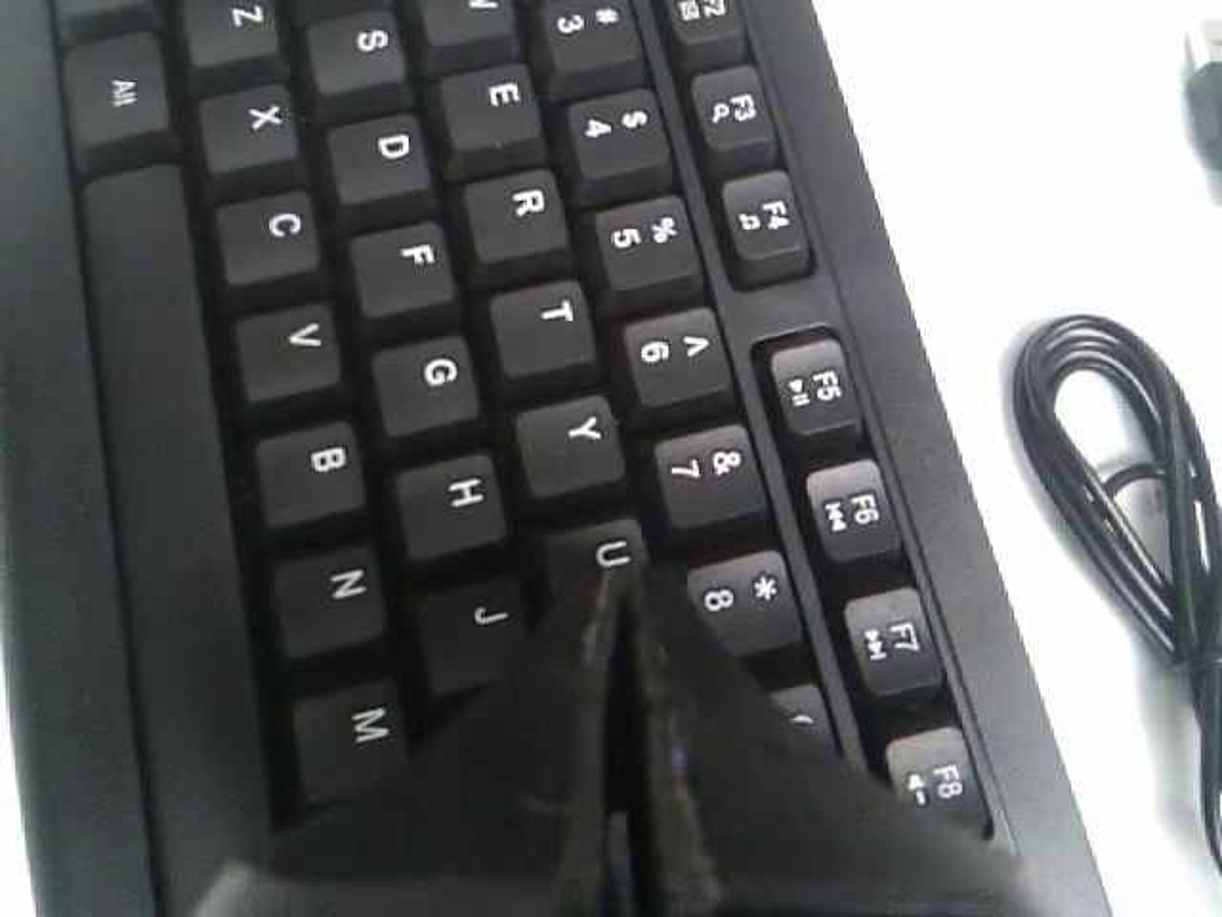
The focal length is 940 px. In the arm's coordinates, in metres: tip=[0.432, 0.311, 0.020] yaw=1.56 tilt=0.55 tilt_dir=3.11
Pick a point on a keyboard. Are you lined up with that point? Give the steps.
Keyboard: at (382, 342)
Where the gripper would land: (617, 675)
Gap right in the image ≈ -0.038 m
Gap up in the image ≈ 0.049 m
Image right, in the arm's axes = (cos(yaw), sin(yaw)) = (cos(1.56), sin(1.56)) = (0.011, 1.000)
Image up, in the arm's axes = (-sin(yaw), cos(yaw)) = (-1.000, 0.011)
Move = gap right × image right + gap up × image up = -0.038 × (0.011, 1.000) + 0.049 × (-1.000, 0.011) = (-0.049, -0.037) m
New position = tip + move = (0.432, 0.311) + (-0.049, -0.037) = (0.383, 0.274) m
Distance to move = √((-0.049)² + (-0.037)²) = 0.061 m
Lined up (within 0.02 m)? 0.061 ≥ 0.02, so no
